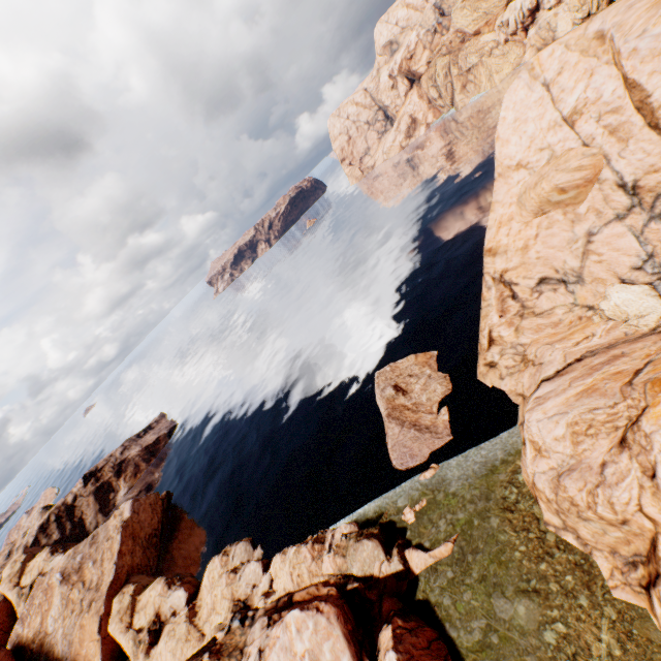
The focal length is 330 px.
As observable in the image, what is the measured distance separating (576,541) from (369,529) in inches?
564

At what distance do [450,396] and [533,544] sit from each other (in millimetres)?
15712

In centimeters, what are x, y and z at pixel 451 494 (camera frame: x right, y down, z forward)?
(931, 1256, 2536)

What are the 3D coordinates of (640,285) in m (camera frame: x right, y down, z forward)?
(19.12, -2.77, 20.36)

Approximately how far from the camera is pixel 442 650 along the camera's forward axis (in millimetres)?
17406

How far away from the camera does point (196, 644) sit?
1149 inches

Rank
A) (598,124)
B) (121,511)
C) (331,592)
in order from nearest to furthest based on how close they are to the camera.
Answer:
(598,124), (331,592), (121,511)

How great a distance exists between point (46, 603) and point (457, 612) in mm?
65195

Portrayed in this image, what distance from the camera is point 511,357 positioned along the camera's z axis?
1147 inches

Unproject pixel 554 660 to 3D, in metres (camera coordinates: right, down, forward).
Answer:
(9.85, 14.54, 14.56)

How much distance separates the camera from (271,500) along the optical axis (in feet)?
136

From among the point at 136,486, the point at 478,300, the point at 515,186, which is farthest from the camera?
the point at 136,486

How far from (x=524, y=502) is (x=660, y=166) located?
20651 millimetres

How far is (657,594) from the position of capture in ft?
43.6

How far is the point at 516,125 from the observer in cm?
2502

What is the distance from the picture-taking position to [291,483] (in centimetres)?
4081

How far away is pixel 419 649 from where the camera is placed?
56.9 ft

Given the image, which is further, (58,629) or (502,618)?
(58,629)

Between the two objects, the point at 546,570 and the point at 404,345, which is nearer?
the point at 546,570

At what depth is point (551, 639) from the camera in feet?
49.7

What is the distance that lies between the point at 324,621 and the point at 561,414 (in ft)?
59.2

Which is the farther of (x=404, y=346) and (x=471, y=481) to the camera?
(x=404, y=346)

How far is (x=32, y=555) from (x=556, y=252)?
103 m
